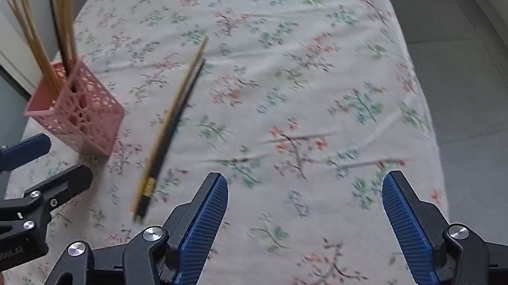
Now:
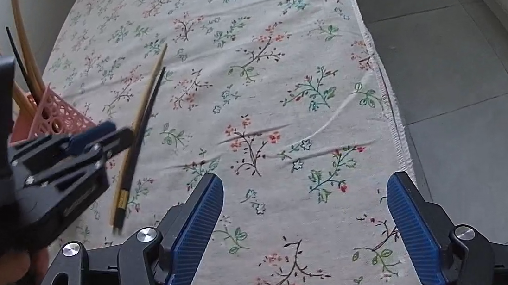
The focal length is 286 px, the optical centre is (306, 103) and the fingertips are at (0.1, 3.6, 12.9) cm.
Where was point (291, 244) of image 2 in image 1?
[331, 246]
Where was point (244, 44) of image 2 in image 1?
[292, 49]
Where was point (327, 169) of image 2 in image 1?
[371, 178]
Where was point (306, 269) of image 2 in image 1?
[344, 270]
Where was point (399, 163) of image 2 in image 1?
[435, 180]
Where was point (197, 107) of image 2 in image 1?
[240, 104]
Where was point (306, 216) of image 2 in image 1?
[348, 220]
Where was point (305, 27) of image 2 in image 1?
[353, 43]
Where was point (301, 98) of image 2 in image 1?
[348, 110]
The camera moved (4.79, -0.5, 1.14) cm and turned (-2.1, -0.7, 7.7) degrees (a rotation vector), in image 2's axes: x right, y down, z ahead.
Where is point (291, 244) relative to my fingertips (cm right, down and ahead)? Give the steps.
Same point in image 1: (331, 246)
Lens distortion: too large to triangulate
Estimated depth ≈ 19.4 cm
Right of the camera ≈ -1.1 cm
Down from the camera ≈ 10.5 cm
Offset = (right, down, depth) − fingertips = (-1.1, 10.5, 19.4) − (0.1, 3.6, 12.9) = (-1.2, 6.9, 6.5) cm
Between the fingers? no
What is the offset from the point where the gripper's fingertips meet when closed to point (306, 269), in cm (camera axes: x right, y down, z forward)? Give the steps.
Same point in image 1: (344, 270)
Lens distortion: too large to triangulate
Estimated depth ≈ 18.2 cm
Right of the camera ≈ 0.0 cm
Down from the camera ≈ 12.0 cm
Offset = (right, down, depth) − fingertips = (0.0, 12.0, 18.2) − (0.1, 3.6, 12.9) = (-0.1, 8.4, 5.3) cm
Between the fingers? no
